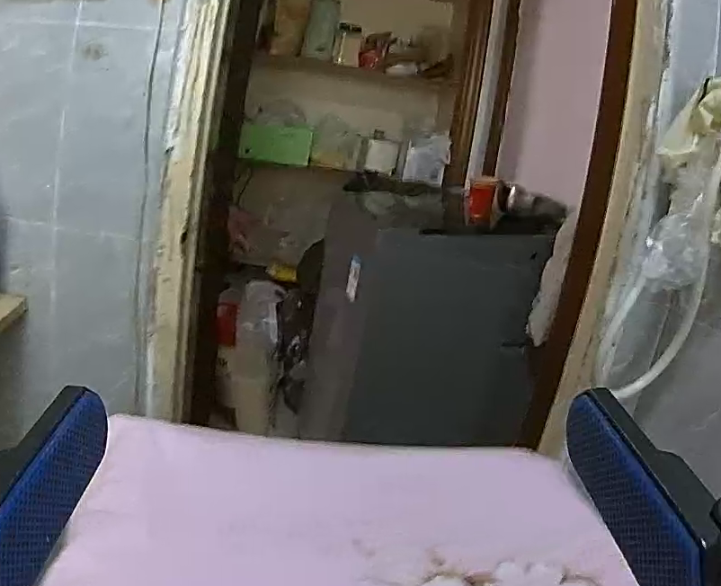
So is the spot at x=374, y=235 further from the camera than 95 centimetres, would you say? Answer yes or no.
Answer: yes
What's the depth to the spot at x=520, y=128? Say it as you would aloud.
Answer: one hundred sixty-eight centimetres
dist the spot at x=27, y=384 to the spot at x=374, y=235? Say it as you would aloud.
Answer: seventy-six centimetres
I'd like the distance from the camera to the spot at x=182, y=199. Say it as you would aloud.
Answer: seventy-six centimetres
Judging by depth only, is the spot at x=612, y=449 nearer to the viewer than the spot at x=27, y=384? Answer yes or no.
Answer: yes
What's the camera depth reading for the spot at x=411, y=501? Say it as you would aloud.
Answer: fifty-one centimetres
